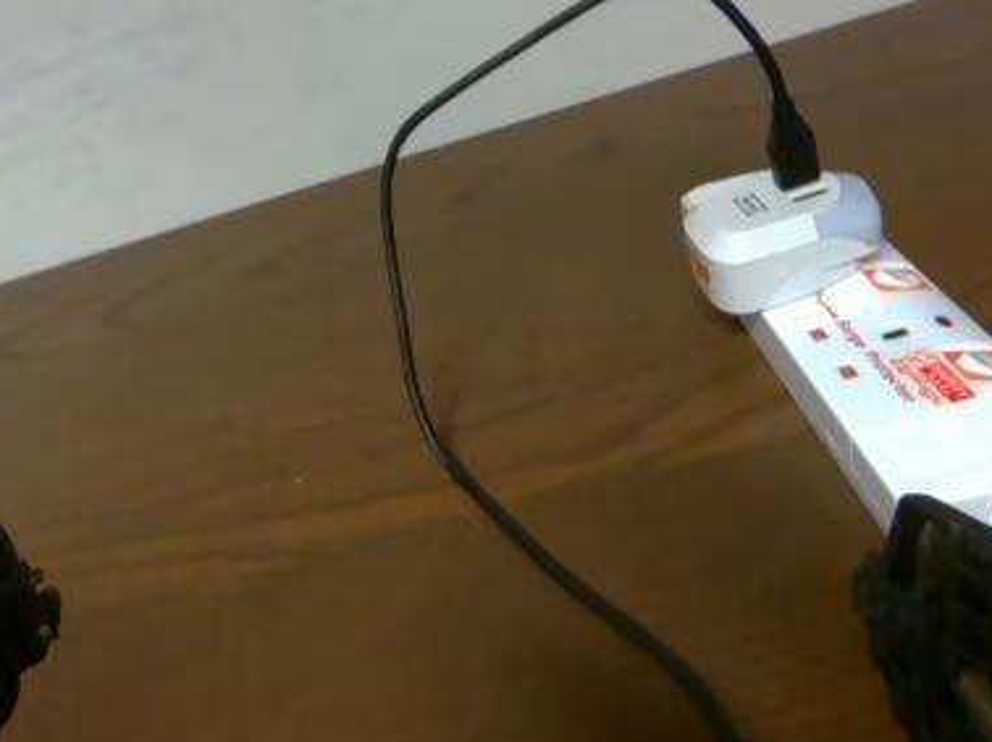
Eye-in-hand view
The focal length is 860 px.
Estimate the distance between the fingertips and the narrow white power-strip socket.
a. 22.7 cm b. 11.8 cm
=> a.
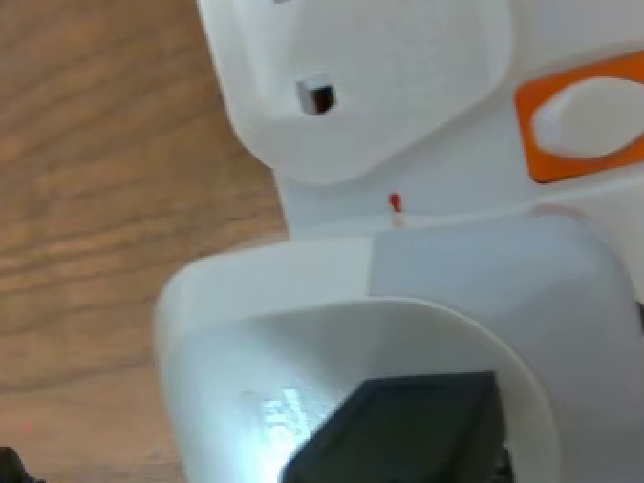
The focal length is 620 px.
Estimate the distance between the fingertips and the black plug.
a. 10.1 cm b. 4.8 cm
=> b.
